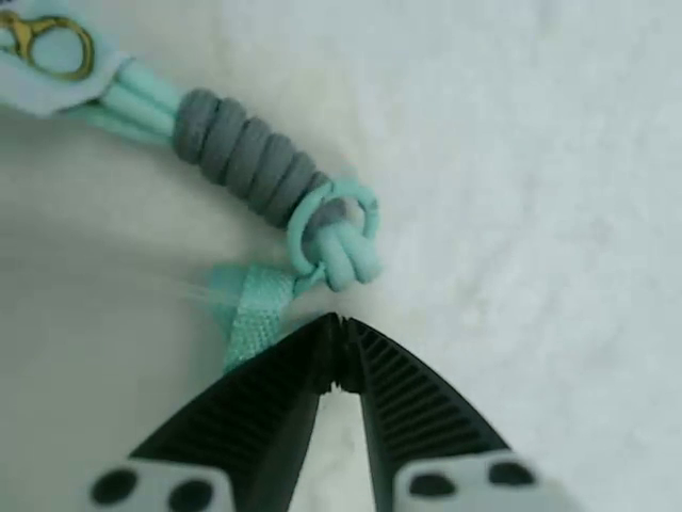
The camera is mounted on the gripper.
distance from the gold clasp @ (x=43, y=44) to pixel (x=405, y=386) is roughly 10.6 cm
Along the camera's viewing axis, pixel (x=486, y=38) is 13.1 cm out.
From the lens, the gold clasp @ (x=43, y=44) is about 10.1 cm away.
